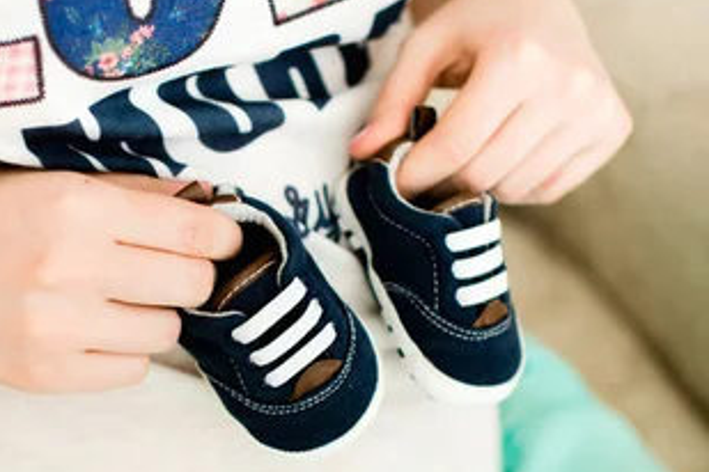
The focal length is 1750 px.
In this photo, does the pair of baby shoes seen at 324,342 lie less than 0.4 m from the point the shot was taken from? no
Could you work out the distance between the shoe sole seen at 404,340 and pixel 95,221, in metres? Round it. 0.13
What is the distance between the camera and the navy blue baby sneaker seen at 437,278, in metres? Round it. 0.61
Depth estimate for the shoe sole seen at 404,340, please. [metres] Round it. 0.62
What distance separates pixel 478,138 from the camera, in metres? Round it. 0.63
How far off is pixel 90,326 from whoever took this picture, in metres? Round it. 0.56
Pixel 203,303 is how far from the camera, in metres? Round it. 0.58
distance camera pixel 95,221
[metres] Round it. 0.56
